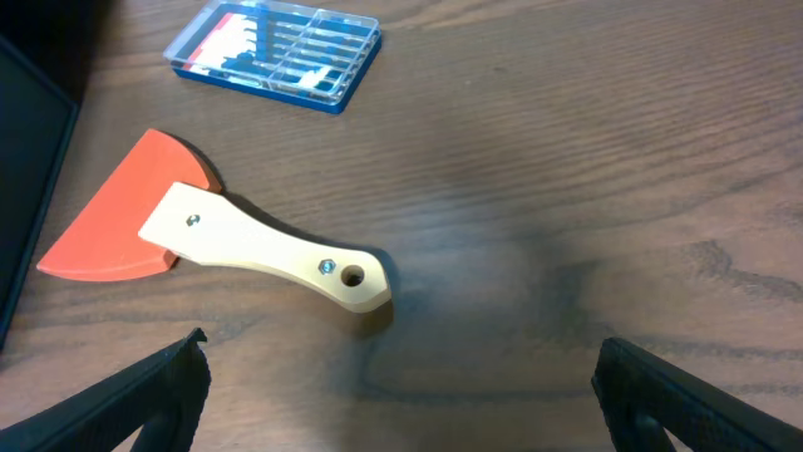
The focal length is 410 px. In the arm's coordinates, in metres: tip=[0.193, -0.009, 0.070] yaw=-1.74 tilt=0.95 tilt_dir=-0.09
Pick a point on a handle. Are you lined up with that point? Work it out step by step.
Handle: at (196, 225)
Where the gripper would land if lowered vertically: (419, 407)
Gap right in the image ≈ -0.109 m
Gap up in the image ≈ 0.081 m
Image right, in the arm's axes = (cos(yaw), sin(yaw)) = (cos(-1.74), sin(-1.74)) = (-0.168, -0.986)
Image up, in the arm's axes = (-sin(yaw), cos(yaw)) = (0.986, -0.168)
Move = gap right × image right + gap up × image up = -0.109 × (-0.168, -0.986) + 0.081 × (0.986, -0.168) = (0.098, 0.094) m
Target = tip + move = (0.193, -0.009) + (0.098, 0.094) = (0.291, 0.085) m
Distance to move = √(0.098² + 0.094²) = 0.136 m
Lined up (within 0.02 m)? 0.136 ≥ 0.02, so no
